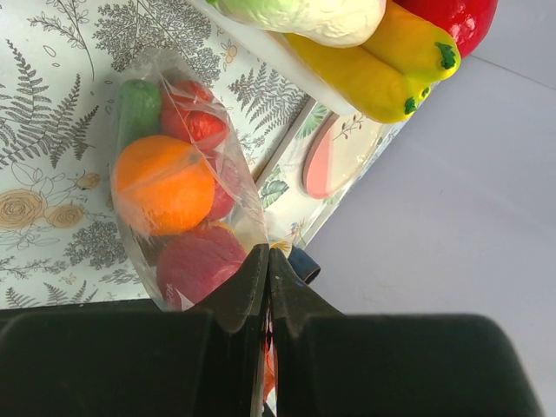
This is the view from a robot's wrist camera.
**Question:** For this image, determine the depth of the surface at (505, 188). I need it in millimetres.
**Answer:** 718mm

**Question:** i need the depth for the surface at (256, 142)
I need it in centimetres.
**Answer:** 43.3cm

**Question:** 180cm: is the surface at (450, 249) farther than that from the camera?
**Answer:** no

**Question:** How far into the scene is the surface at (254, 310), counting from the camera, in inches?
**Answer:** 3.1in

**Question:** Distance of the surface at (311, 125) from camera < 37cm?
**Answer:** no

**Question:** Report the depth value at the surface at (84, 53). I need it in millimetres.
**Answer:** 232mm

